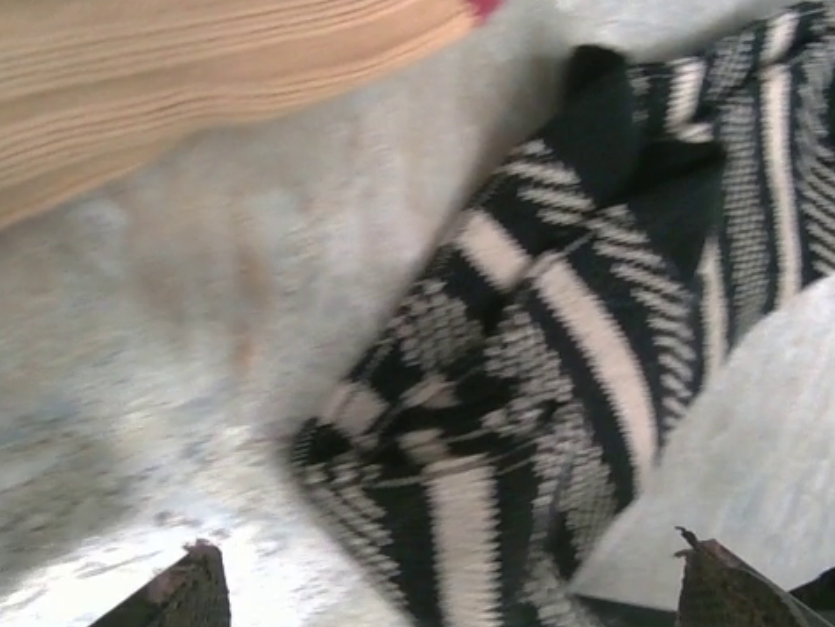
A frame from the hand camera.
[INFO] fingertip distance (the peach ribbed fabric sock seen at (115, 60)): 80 millimeters
